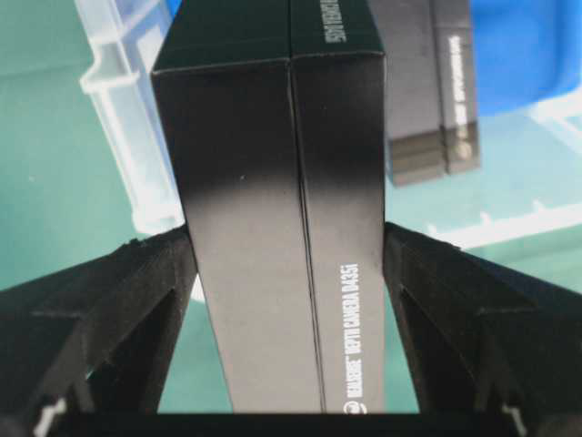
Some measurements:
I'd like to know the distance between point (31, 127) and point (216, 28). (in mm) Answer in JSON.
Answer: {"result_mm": 328}
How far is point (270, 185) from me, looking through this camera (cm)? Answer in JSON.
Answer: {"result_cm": 14.0}
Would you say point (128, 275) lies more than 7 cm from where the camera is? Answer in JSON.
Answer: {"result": true}
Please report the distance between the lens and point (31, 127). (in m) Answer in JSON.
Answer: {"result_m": 0.419}
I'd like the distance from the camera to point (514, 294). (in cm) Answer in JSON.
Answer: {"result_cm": 10.0}
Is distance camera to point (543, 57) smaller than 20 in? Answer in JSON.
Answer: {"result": true}
